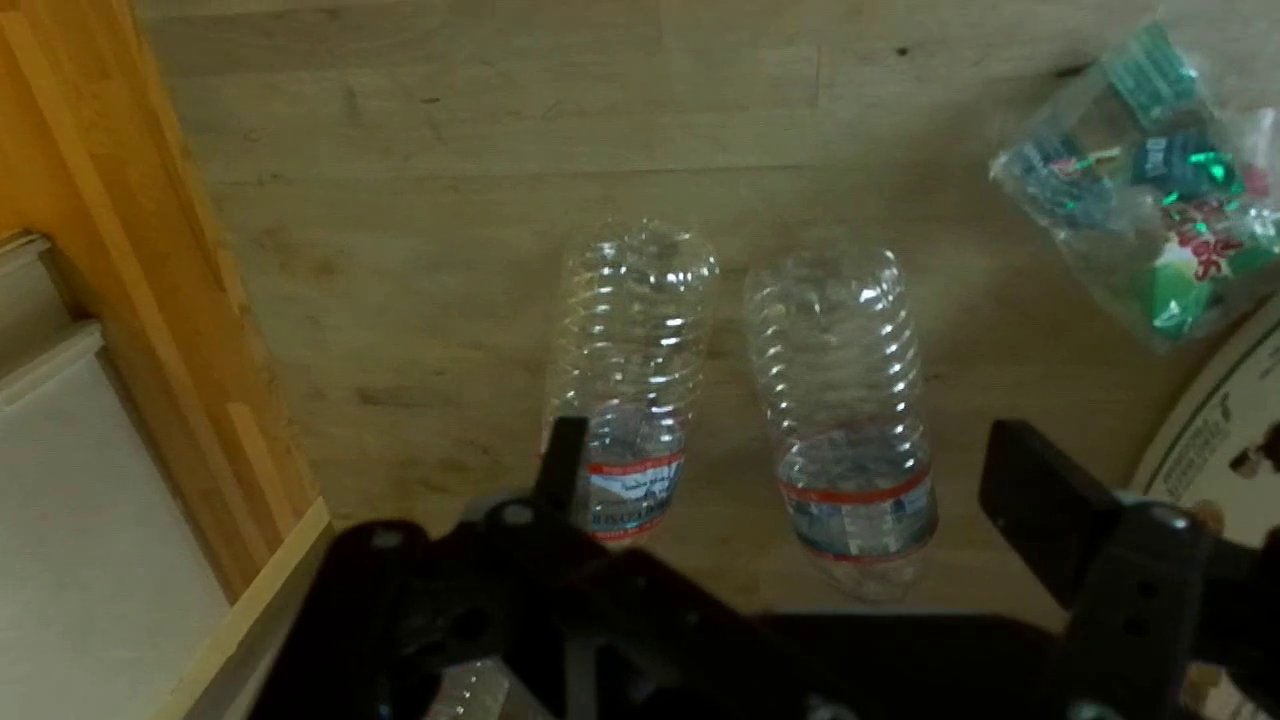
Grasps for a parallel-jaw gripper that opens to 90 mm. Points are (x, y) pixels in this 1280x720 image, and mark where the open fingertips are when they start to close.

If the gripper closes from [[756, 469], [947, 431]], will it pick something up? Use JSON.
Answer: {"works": true}

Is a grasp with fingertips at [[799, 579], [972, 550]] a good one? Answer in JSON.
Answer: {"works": false, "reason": "slips"}

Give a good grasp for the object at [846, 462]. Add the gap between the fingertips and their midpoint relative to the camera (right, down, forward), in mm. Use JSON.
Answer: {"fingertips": [[768, 482], [942, 462]], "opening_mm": 79, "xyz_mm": [96, 51, 340]}

